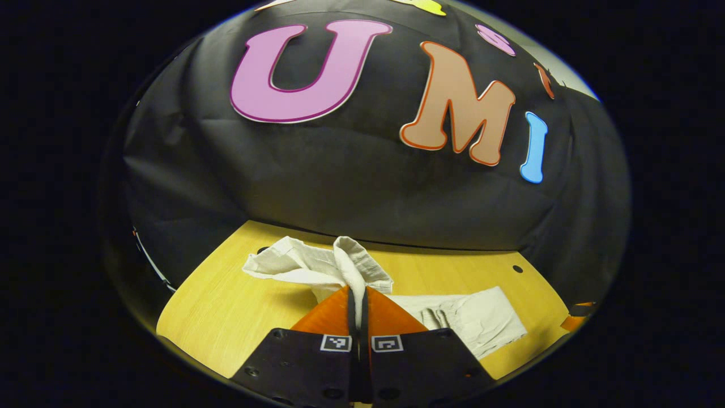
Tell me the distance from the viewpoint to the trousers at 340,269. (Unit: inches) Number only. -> 6
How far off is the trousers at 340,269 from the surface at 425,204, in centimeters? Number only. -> 31
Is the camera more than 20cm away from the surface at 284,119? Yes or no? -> Yes
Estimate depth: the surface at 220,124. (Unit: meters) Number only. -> 0.25
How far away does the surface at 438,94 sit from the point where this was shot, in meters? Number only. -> 0.25
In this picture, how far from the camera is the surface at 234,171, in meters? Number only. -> 0.32
